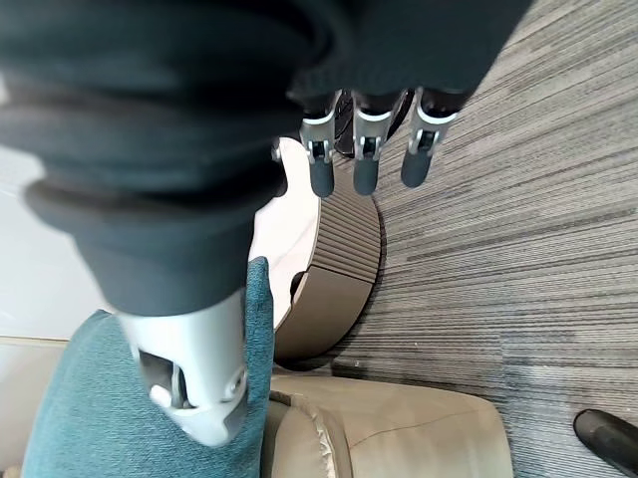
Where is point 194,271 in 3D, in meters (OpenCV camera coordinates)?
(-0.021, 0.003, 0.061)

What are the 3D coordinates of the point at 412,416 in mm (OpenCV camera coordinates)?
(129, 193, 376)

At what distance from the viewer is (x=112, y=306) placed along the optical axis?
0.065m

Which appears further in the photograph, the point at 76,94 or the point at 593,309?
the point at 593,309

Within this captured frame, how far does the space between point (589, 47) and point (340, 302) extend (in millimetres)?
664

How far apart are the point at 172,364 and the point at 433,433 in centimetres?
39.4

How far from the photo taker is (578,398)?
1.512 ft

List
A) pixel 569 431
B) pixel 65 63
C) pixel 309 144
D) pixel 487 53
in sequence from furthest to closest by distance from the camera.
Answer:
pixel 569 431
pixel 309 144
pixel 487 53
pixel 65 63

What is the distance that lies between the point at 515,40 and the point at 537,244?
0.444 meters

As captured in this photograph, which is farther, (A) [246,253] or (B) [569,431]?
(B) [569,431]

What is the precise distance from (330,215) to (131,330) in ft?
2.084

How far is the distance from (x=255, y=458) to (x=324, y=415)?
7.9 centimetres

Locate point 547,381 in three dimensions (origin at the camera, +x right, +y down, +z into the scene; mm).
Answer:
(380, 199, 491)

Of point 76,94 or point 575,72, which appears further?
point 575,72

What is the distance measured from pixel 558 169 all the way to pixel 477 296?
0.851 feet

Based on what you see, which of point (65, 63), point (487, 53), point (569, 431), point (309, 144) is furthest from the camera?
point (569, 431)

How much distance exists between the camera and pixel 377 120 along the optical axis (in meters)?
0.125

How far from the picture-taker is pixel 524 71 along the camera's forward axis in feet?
2.051

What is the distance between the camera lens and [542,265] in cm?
53.3

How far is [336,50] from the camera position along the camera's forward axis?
0.054m

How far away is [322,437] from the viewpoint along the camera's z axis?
0.277 metres

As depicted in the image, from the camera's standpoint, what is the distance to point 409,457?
32.9cm

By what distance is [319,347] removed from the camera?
749 millimetres
